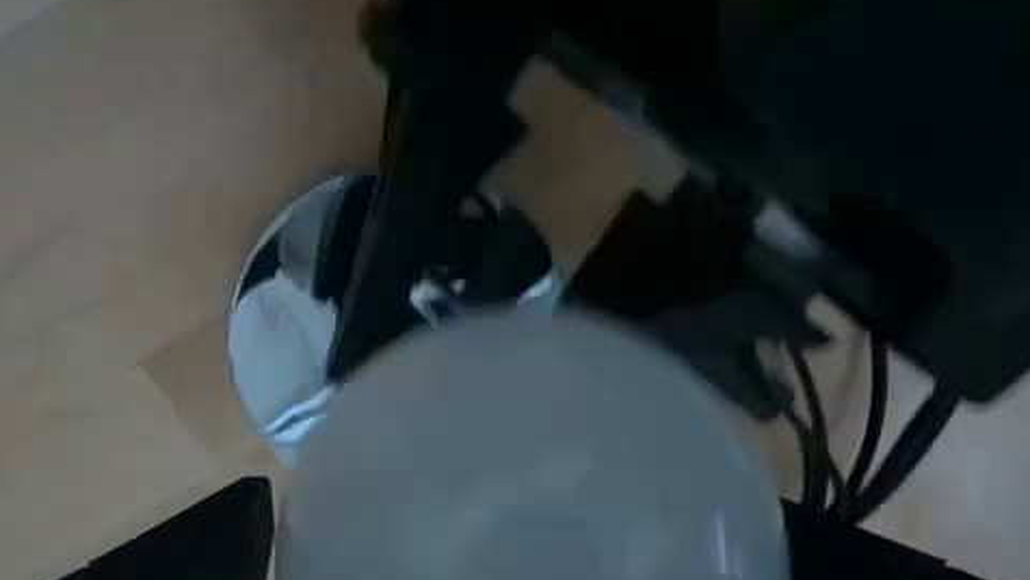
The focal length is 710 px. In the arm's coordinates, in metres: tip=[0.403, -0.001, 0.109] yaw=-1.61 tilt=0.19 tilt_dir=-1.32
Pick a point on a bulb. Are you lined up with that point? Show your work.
Bulb: pixel (535, 561)
Going straight down, the gripper lands at: (483, 497)
Offset right in the image ≈ -0.002 m
Offset up in the image ≈ 0.008 m, ignoring height (the point only appears below the landing spot because of the viewpoint)
Image right, in the arm's axes = (cos(yaw), sin(yaw)) = (cos(-1.61), sin(-1.61)) = (-0.039, -0.999)
Image up, in the arm's axes = (-sin(yaw), cos(yaw)) = (0.999, -0.039)
Move = offset right × image right + offset up × image up = -0.002 × (-0.039, -0.999) + 0.008 × (0.999, -0.039) = (0.008, 0.002) m
New position = tip + move = (0.403, -0.001) + (0.008, 0.002) = (0.411, 0.001) m
Distance to move = √(0.008² + 0.002²) = 0.008 m
Lined up (within 0.02 m)? 0.008 < 0.02, so yes
